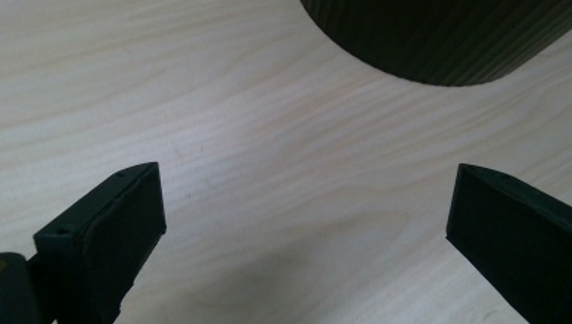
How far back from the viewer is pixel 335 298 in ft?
0.496

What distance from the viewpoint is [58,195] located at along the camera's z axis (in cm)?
15.2

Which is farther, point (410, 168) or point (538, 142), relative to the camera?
point (538, 142)

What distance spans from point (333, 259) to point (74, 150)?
145 mm

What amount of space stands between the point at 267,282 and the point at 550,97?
0.745 ft

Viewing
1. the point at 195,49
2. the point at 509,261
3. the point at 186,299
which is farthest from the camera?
the point at 195,49

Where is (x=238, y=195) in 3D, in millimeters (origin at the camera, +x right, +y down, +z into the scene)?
(-25, 17, 165)

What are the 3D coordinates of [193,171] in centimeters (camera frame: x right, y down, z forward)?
(-4.8, 0.5, 16.6)

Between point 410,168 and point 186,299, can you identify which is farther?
point 410,168

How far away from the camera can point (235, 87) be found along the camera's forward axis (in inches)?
7.54

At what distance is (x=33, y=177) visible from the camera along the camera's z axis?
0.154m

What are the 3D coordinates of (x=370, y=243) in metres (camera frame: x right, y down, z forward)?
(0.043, 0.042, 0.164)

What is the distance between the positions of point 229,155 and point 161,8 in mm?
119

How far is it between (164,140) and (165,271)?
0.224ft

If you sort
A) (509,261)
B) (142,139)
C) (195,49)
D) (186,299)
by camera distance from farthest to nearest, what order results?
(195,49) > (142,139) > (186,299) > (509,261)

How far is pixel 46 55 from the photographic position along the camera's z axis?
183mm

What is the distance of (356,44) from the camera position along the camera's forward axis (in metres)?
0.205

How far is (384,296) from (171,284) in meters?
0.100

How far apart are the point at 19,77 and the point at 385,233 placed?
220 millimetres

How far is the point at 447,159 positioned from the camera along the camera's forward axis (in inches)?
7.53

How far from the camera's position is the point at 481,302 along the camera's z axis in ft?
0.525

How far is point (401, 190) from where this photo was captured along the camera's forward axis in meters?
0.179

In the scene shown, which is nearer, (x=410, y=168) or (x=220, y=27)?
(x=410, y=168)
